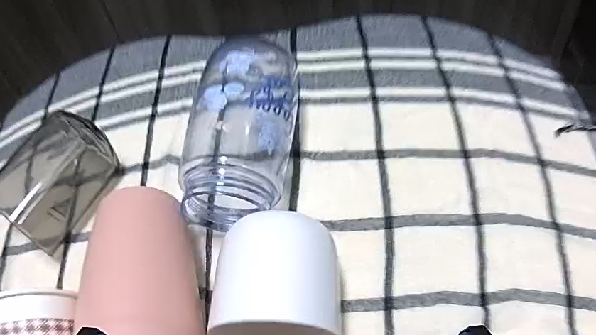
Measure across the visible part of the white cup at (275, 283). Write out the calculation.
True span ≈ 6.4 cm
Endpoints: (213, 283), (342, 283)
Apparent span = 342 - 213 = 129 px
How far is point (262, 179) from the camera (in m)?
0.25
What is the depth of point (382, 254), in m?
0.27
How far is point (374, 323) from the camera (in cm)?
24.5
